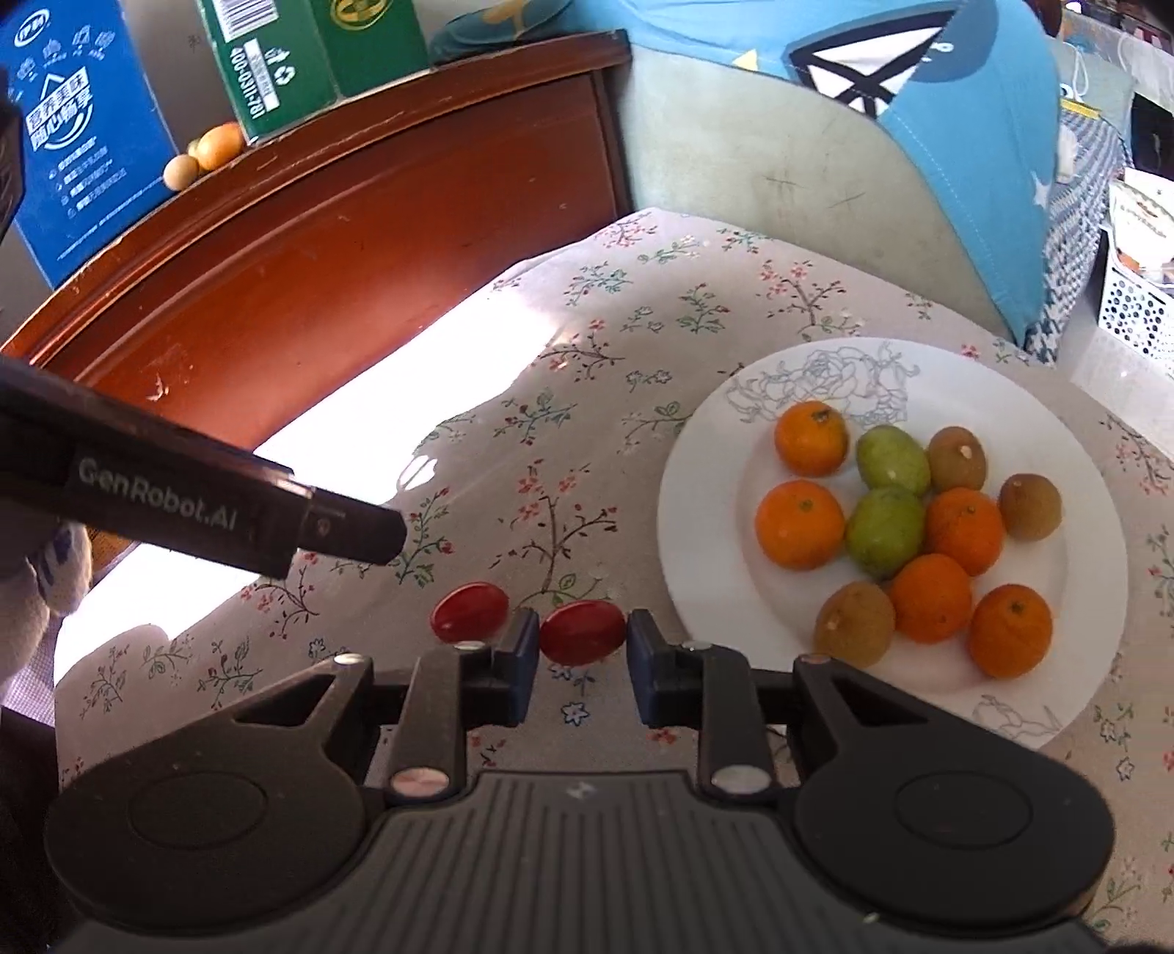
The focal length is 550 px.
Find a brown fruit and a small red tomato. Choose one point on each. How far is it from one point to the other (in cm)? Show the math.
Brown fruit: at (1029, 498), depth ≈ 15.5 cm
Small red tomato: at (585, 630), depth ≈ 13.5 cm
Gap in the image plane ≈ 17.1 cm
Depth gap = 15.5 − 13.5 = 2.0 cm
Straight-line distance = √(gap in the image plane² + depth gap²) = √(17.1² + 2.0²) = 17.2 cm
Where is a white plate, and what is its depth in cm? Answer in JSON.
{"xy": [731, 597], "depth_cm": 18.2}
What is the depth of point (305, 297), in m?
0.301
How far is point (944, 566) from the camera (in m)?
0.147
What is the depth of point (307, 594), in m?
0.237
